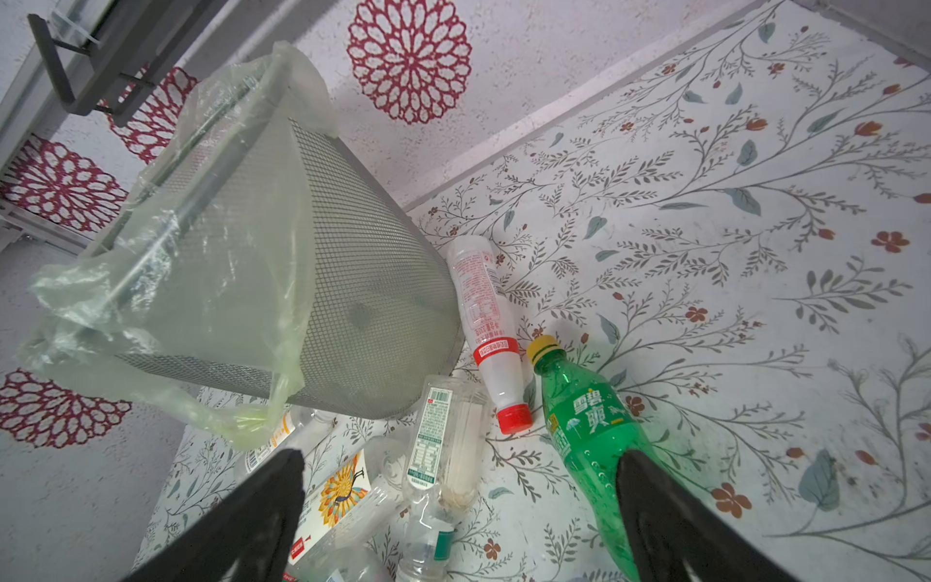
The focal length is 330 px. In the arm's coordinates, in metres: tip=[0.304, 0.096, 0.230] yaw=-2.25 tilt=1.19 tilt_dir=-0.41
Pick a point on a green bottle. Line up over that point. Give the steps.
Green bottle: at (593, 427)
Where the gripper would land: (601, 506)
Error right in the image: about 0.007 m (measured parallel to the ground, though from here the point appears left of the landing spot)
Error up in the image: about 0.042 m
Image right, in the arm's axes = (cos(yaw), sin(yaw)) = (cos(-2.25), sin(-2.25)) = (-0.628, -0.778)
Image up, in the arm's axes = (-sin(yaw), cos(yaw)) = (0.778, -0.628)
Move = error right * image right + error up * image up = 0.007 * (-0.628, -0.778) + 0.042 * (0.778, -0.628) = (0.028, -0.032) m
Goal = tip + move = (0.304, 0.096) + (0.028, -0.032) = (0.332, 0.064) m
Distance to move = sqrt(0.028^2 + (-0.032)^2) = 0.043 m
Lined up to begin with (within 0.02 m)? 0.043 >= 0.02, so no
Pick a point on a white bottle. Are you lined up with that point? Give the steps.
White bottle: at (486, 316)
Where the gripper would land: (601, 506)
Error right in the image: about -0.072 m
Error up in the image: about 0.153 m
Image right, in the arm's axes = (cos(yaw), sin(yaw)) = (cos(-2.25), sin(-2.25)) = (-0.628, -0.778)
Image up, in the arm's axes = (-sin(yaw), cos(yaw)) = (0.778, -0.628)
Move = error right * image right + error up * image up = -0.072 * (-0.628, -0.778) + 0.153 * (0.778, -0.628) = (0.164, -0.040) m
Goal = tip + move = (0.304, 0.096) + (0.164, -0.040) = (0.468, 0.056) m
Distance to move = sqrt(0.164^2 + (-0.040)^2) = 0.169 m
Lined up (within 0.02 m)? 0.169 >= 0.02, so no
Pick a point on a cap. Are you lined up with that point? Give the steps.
Cap: at (515, 419)
Where the gripper would land: (601, 506)
Error right in the image: about -0.063 m
Error up in the image: about 0.065 m
Image right, in the arm's axes = (cos(yaw), sin(yaw)) = (cos(-2.25), sin(-2.25)) = (-0.628, -0.778)
Image up, in the arm's axes = (-sin(yaw), cos(yaw)) = (0.778, -0.628)
Move = error right * image right + error up * image up = -0.063 * (-0.628, -0.778) + 0.065 * (0.778, -0.628) = (0.090, 0.008) m
Goal = tip + move = (0.304, 0.096) + (0.090, 0.008) = (0.394, 0.104) m
Distance to move = sqrt(0.090^2 + 0.008^2) = 0.090 m
Lined up (within 0.02 m)? 0.090 >= 0.02, so no
